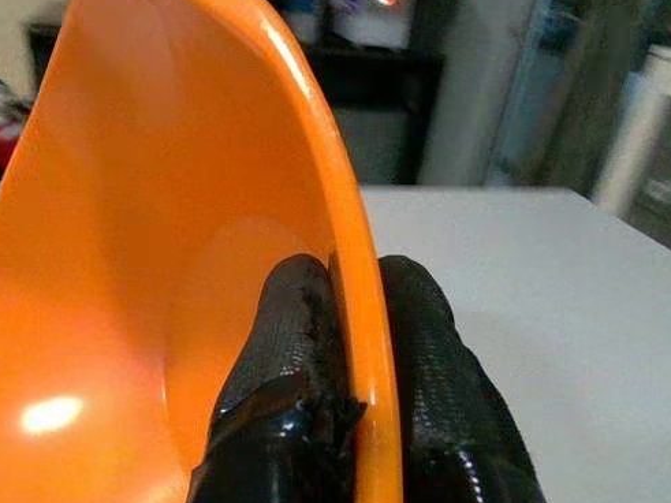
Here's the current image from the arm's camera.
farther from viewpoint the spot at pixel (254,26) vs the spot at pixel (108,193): the spot at pixel (108,193)
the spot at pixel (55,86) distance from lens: 6 inches
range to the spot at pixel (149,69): 5 inches
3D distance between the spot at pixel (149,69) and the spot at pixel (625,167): 43 inches
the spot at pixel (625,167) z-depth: 41 inches
